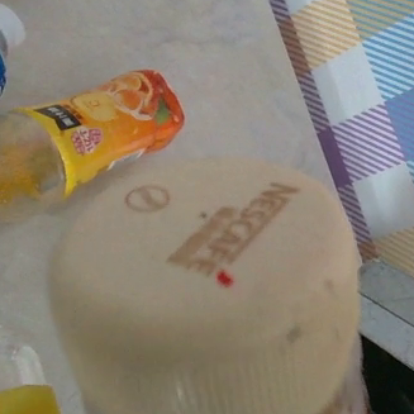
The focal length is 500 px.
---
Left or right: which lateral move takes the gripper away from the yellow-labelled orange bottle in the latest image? right
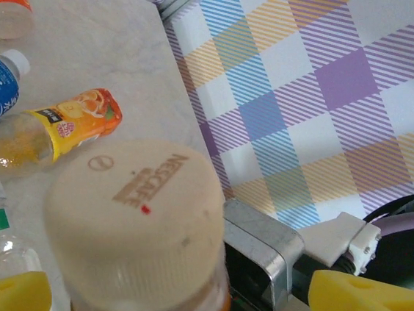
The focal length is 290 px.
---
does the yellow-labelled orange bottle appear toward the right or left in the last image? left
